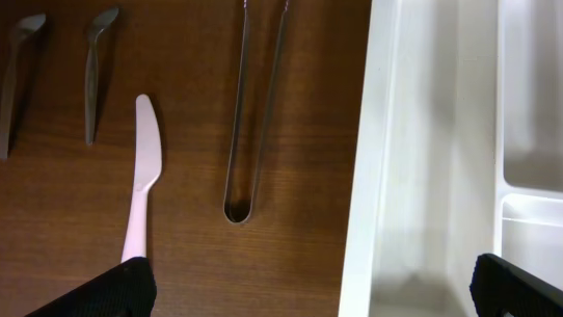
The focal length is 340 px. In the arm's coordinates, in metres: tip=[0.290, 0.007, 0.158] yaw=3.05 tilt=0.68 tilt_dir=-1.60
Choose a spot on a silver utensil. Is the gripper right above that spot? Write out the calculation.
Silver utensil: pixel (31, 23)
Going straight down, the gripper lands at: (323, 248)
Error right in the image ≈ -0.264 m
Error up in the image ≈ 0.194 m
Image right, in the arm's axes = (cos(yaw), sin(yaw)) = (cos(3.05), sin(3.05)) = (-0.996, 0.091)
Image up, in the arm's axes = (-sin(yaw), cos(yaw)) = (-0.091, -0.996)
Move = error right × image right + error up × image up = -0.264 × (-0.996, 0.091) + 0.194 × (-0.091, -0.996) = (0.245, -0.217) m
New position = tip + move = (0.290, 0.007) + (0.245, -0.217) = (0.535, -0.210) m
Length of the move = √(0.245² + (-0.217)²) = 0.327 m
Lined up (within 0.02 m)? 0.327 ≥ 0.02, so no
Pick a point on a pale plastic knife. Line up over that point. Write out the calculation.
Pale plastic knife: pixel (150, 152)
Going straight down, the gripper lands at: (323, 248)
Error right in the image ≈ -0.142 m
Error up in the image ≈ 0.074 m
Image right, in the arm's axes = (cos(yaw), sin(yaw)) = (cos(3.05), sin(3.05)) = (-0.996, 0.091)
Image up, in the arm's axes = (-sin(yaw), cos(yaw)) = (-0.091, -0.996)
Move = error right × image right + error up × image up = -0.142 × (-0.996, 0.091) + 0.074 × (-0.091, -0.996) = (0.135, -0.087) m
New position = tip + move = (0.290, 0.007) + (0.135, -0.087) = (0.425, -0.080) m
Length of the move = √(0.135² + (-0.087)²) = 0.161 m
Already lined up (within 0.02 m)? 0.161 ≥ 0.02, so no
